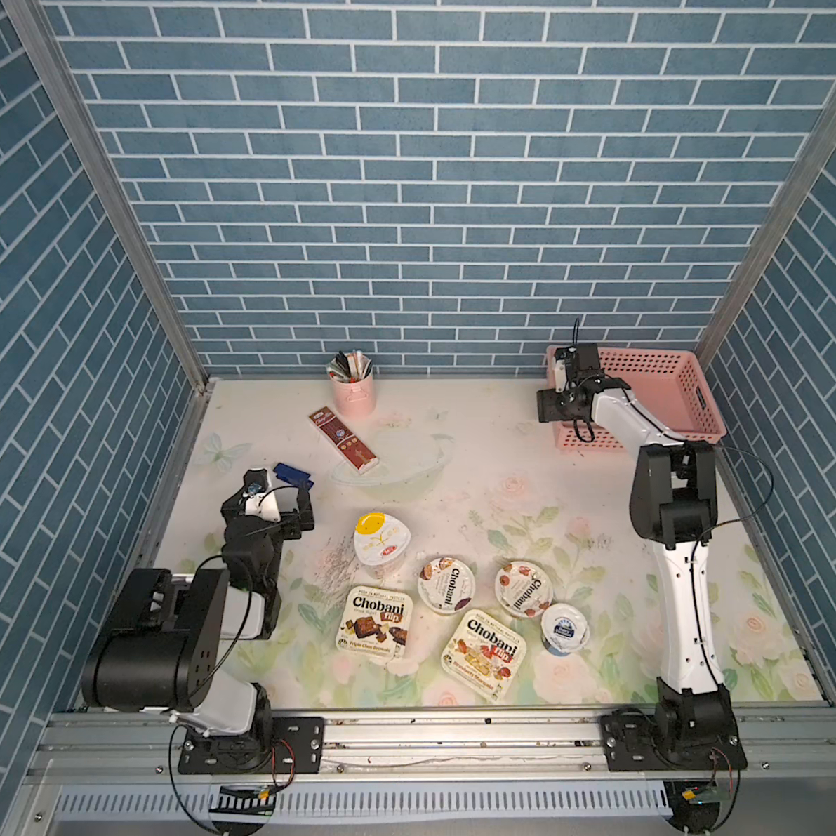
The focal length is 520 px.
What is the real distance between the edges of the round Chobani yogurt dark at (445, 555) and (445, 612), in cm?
9.1
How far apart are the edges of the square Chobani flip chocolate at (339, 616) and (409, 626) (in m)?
0.115
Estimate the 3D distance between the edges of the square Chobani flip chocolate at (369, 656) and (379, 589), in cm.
10.2
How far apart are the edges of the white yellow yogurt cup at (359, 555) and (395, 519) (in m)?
0.085
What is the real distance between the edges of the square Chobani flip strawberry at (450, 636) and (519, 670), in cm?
11.4
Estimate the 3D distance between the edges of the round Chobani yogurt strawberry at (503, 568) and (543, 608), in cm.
8.8
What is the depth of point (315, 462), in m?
1.075
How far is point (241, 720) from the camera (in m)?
0.633
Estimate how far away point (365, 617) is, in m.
0.829
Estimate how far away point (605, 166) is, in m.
0.893
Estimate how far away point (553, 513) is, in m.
1.004
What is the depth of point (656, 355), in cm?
120.0
